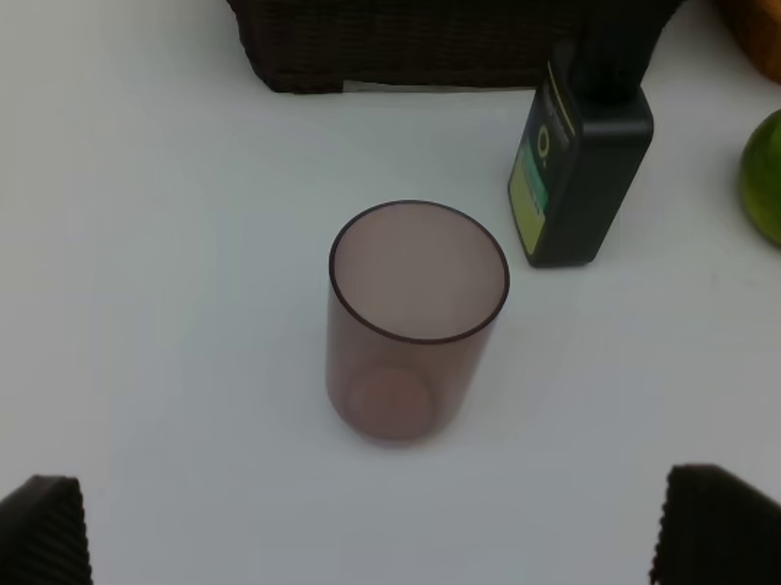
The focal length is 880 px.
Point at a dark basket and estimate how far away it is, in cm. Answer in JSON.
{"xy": [335, 7], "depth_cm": 49.1}
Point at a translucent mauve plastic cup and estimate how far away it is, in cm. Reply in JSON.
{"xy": [419, 272], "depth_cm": 38.5}
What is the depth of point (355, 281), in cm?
37.0
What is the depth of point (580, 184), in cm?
41.5
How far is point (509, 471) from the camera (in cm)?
39.9
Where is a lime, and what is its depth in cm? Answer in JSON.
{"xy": [773, 155], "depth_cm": 48.1}
